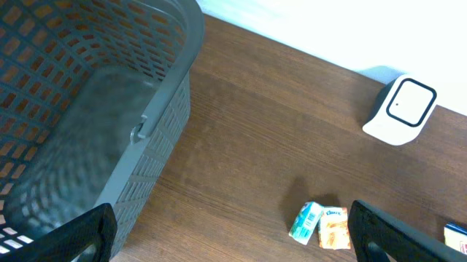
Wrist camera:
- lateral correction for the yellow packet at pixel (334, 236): Right
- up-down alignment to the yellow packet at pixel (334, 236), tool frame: 30.7 centimeters down
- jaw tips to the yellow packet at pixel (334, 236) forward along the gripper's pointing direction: 24.7 centimeters
